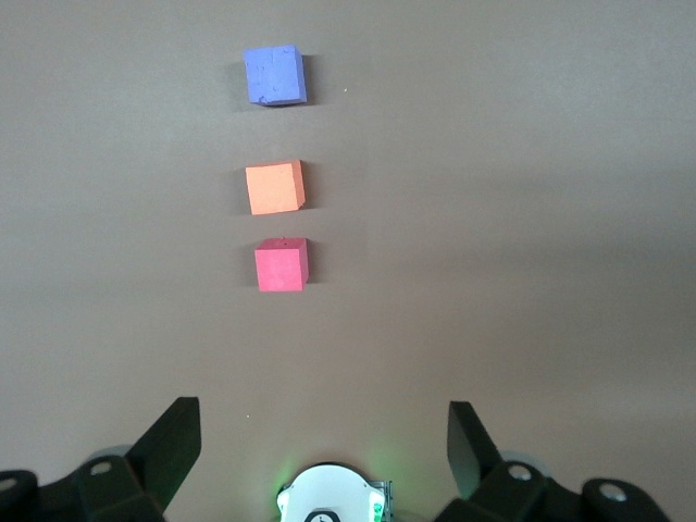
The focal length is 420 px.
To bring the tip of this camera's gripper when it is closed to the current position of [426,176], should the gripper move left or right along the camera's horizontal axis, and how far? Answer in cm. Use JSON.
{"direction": "right", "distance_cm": 11.3}

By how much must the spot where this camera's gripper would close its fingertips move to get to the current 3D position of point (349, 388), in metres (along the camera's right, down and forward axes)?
(0.007, 0.136, 0.514)

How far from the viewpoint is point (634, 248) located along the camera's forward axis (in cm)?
59.1

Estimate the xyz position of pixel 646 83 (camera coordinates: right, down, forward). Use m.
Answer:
(0.374, -0.231, 0.529)

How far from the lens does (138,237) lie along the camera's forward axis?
619 mm

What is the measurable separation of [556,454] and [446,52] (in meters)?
0.65

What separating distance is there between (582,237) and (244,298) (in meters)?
0.50

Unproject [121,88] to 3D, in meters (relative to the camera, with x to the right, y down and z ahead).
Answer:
(-0.308, -0.237, 0.558)

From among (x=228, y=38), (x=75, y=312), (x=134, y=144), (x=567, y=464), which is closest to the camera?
(x=228, y=38)

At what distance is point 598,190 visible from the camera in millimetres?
570

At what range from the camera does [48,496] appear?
0.330 ft

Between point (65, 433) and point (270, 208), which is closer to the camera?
point (270, 208)

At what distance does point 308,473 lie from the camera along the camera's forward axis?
2.348ft

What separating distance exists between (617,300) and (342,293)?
0.41 metres

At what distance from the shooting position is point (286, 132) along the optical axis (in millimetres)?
567

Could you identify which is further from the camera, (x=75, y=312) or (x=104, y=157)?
(x=75, y=312)

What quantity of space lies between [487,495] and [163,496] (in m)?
0.09

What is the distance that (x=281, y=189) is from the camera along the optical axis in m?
0.53

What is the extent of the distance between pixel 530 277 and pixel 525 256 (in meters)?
0.03

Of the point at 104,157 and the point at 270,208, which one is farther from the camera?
the point at 104,157

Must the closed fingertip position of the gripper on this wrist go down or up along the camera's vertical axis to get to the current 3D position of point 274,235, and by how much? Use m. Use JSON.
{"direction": "up", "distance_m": 0.106}

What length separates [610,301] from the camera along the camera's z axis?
2.019ft

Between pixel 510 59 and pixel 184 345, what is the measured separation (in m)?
0.62

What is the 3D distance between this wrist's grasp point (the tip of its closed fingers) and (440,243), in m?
0.47

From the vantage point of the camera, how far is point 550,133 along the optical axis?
0.55 metres

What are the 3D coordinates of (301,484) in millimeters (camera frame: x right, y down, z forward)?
(-84, 369, 708)

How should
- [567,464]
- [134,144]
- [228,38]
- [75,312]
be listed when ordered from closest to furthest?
[228,38]
[134,144]
[75,312]
[567,464]
